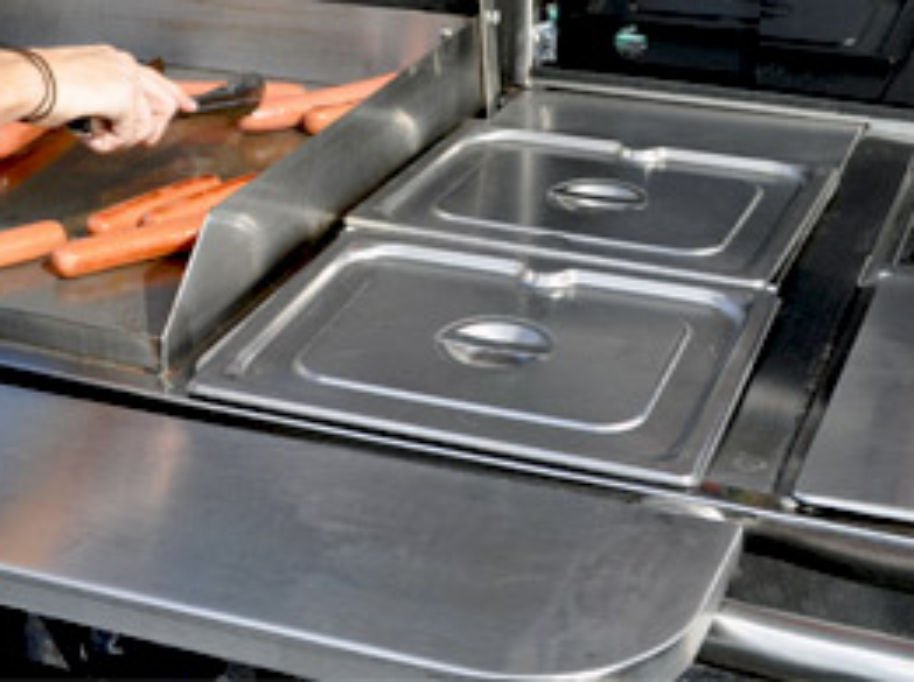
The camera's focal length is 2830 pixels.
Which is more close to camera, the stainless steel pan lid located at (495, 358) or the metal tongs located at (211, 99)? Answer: stainless steel pan lid
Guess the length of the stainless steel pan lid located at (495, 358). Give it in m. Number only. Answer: 0.30
